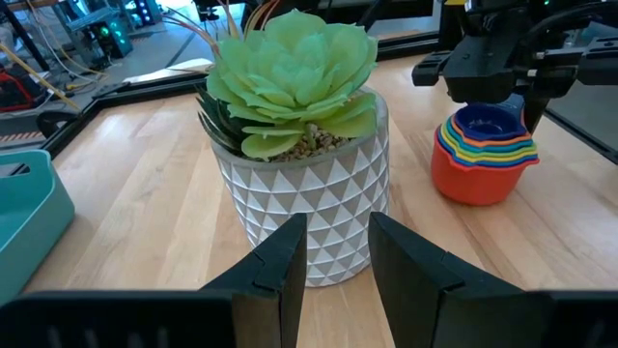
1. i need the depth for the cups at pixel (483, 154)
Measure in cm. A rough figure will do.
The camera is 27 centimeters from the cups at pixel (483, 154).
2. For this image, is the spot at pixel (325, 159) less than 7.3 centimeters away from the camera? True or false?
False
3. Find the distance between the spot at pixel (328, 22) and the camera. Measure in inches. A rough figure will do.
The camera is 33 inches from the spot at pixel (328, 22).
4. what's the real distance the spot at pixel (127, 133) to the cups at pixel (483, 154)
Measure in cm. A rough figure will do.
Just about 53 centimeters.
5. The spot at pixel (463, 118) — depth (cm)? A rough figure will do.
I'd estimate 29 centimeters.
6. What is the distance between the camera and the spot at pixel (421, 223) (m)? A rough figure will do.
It's about 0.29 meters away.
